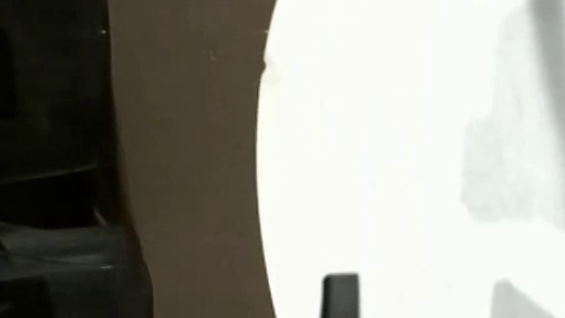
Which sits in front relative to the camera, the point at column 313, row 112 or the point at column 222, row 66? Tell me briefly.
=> That would be the point at column 313, row 112.
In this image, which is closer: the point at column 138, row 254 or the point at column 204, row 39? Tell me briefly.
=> Closer: the point at column 204, row 39
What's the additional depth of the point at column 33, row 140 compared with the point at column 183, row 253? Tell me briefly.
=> The point at column 33, row 140 sits 10 cm further back.
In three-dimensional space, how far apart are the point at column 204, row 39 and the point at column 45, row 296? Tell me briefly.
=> approx 21 cm
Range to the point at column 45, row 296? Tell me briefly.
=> Somewhere near 51 cm.
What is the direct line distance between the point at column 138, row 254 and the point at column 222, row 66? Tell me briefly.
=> ~20 cm
